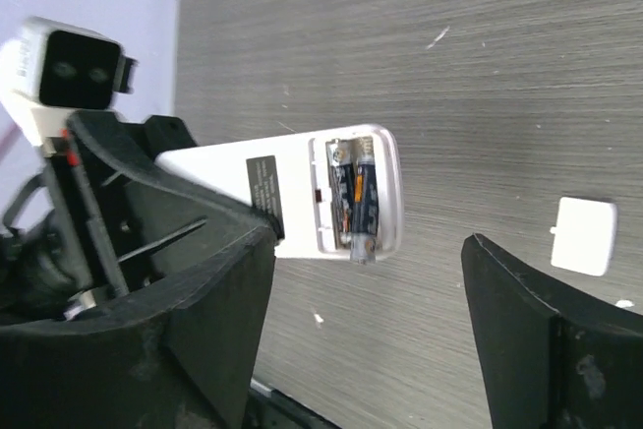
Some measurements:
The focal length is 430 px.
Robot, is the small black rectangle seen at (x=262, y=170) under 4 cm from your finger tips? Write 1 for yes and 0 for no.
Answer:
0
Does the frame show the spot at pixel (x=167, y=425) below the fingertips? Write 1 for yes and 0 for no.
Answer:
1
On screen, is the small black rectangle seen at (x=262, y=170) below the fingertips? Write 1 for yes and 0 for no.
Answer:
0
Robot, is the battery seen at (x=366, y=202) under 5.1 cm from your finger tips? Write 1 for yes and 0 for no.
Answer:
1
